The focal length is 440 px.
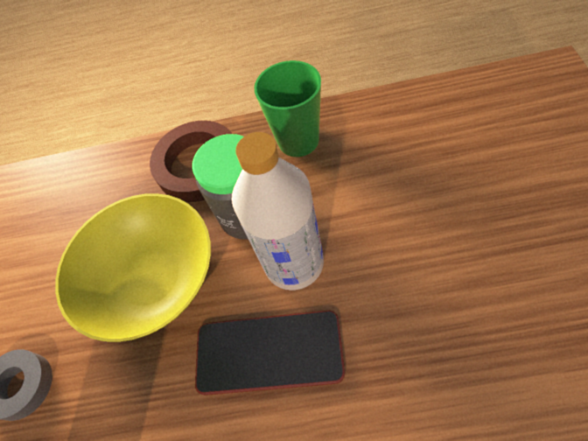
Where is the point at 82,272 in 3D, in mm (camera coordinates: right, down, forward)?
(-240, 59, 494)

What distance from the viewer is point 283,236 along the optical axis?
14.54 inches

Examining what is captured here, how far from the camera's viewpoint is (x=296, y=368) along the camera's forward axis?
42.4 cm

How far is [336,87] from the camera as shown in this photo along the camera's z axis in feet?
5.352

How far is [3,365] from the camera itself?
45.6 centimetres

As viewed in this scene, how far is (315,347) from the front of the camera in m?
0.431

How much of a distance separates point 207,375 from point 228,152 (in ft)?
0.731

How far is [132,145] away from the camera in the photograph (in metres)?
0.615

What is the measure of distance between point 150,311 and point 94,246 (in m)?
0.107

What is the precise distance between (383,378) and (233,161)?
0.836ft

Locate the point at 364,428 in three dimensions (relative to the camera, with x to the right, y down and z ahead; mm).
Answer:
(64, 189, 398)

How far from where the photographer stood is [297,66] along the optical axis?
1.682 feet

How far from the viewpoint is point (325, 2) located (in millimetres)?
1894

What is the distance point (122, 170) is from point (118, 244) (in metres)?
0.124

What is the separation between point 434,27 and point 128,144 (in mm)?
1500

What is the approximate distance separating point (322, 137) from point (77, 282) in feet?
1.121

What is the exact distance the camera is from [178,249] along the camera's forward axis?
514 millimetres

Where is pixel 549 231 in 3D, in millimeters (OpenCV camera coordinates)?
(271, 12, 467)
